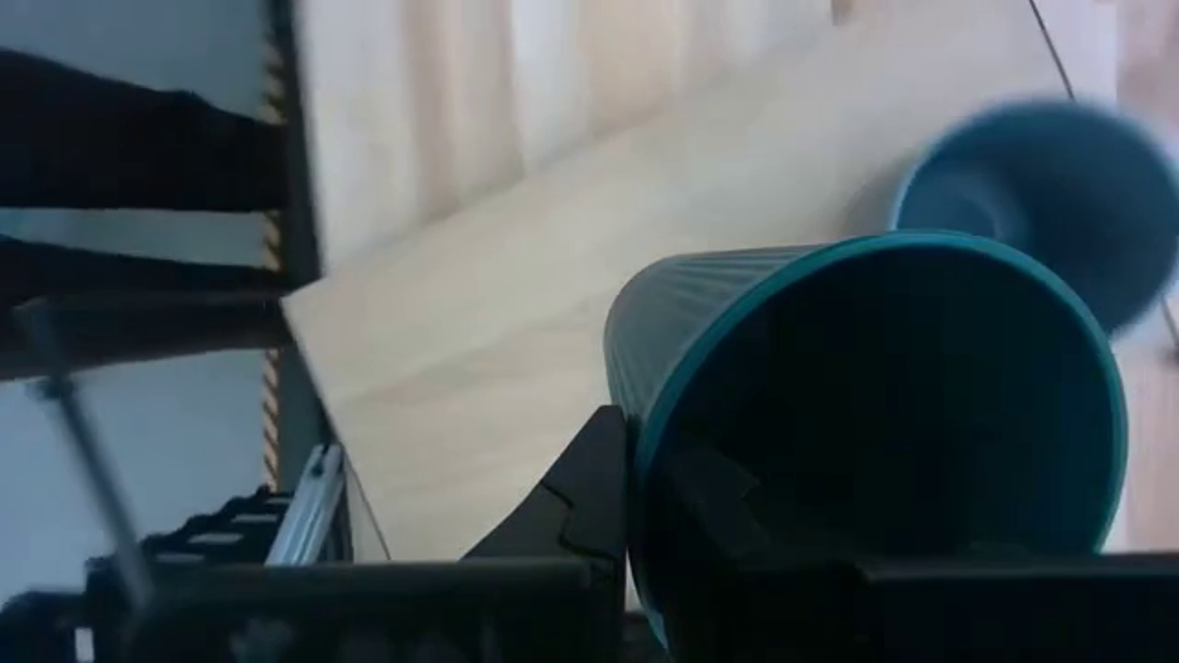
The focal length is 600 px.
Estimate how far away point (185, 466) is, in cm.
136.0
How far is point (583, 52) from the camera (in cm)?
34.7
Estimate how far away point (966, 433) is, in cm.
12.0
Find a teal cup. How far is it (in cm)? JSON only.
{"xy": [881, 367], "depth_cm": 14.1}
